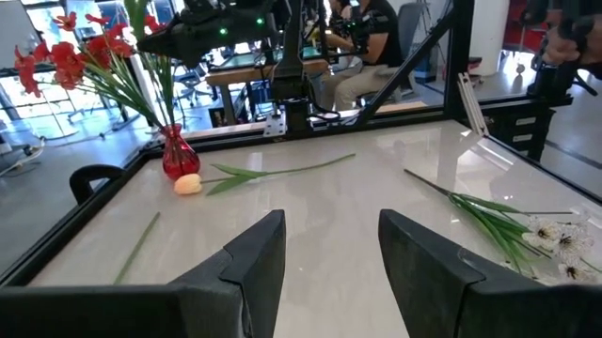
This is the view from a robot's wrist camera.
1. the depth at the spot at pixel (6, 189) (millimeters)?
About 2804 mm
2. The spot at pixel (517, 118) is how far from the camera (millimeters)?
About 720 mm
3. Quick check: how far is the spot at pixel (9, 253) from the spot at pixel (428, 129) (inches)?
About 99.5 in
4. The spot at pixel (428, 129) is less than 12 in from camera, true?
No
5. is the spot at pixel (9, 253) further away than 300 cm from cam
No
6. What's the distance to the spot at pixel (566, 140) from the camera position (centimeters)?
About 254.4 cm
